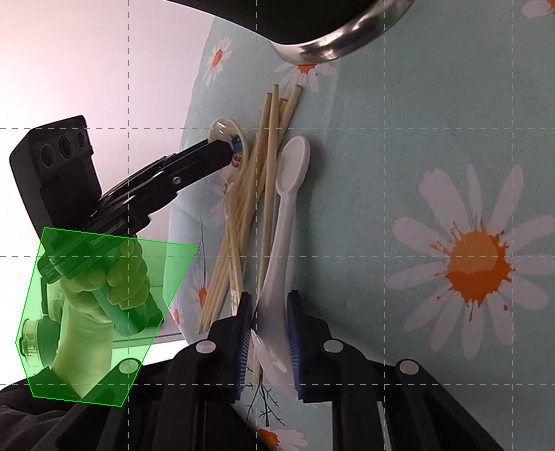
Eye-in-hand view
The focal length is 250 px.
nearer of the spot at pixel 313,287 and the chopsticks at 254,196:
The spot at pixel 313,287
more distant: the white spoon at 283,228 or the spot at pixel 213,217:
The spot at pixel 213,217
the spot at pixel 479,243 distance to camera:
6.3 cm
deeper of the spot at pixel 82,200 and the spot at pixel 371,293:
The spot at pixel 82,200
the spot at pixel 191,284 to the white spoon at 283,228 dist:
16.2 cm
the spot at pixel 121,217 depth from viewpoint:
11.8 cm
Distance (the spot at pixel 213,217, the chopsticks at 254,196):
6.2 cm
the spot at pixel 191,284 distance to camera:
24.1 cm
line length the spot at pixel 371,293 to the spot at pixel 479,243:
4.8 cm
